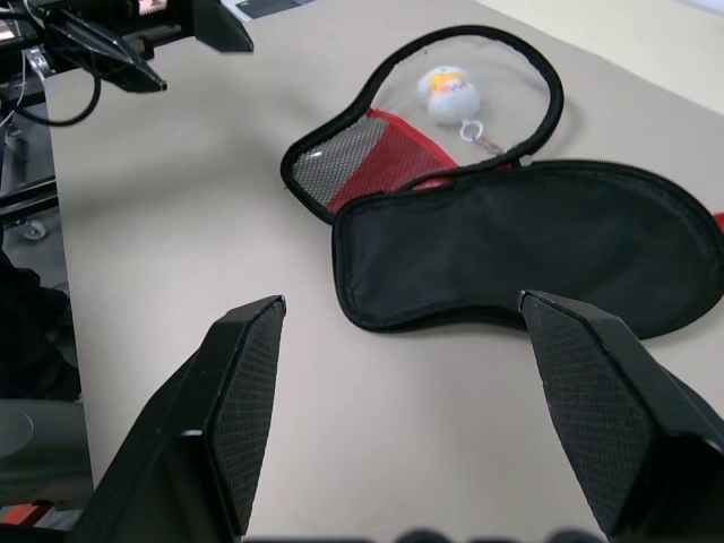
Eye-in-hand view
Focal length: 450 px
What's the camera depth reading for point column 480, row 192? Answer in centimetres. -> 36.6 cm
Can you estimate how far point column 480, row 192 is from point column 78, row 233? Answer in centimetres. -> 35.4 cm
How far off is point column 637, row 183 from whoever took this picture? Answer in centimetres. -> 34.6 cm
Length of the straight line joining point column 389, row 186 and point column 76, row 312? Answer in centimetres. -> 27.4 cm
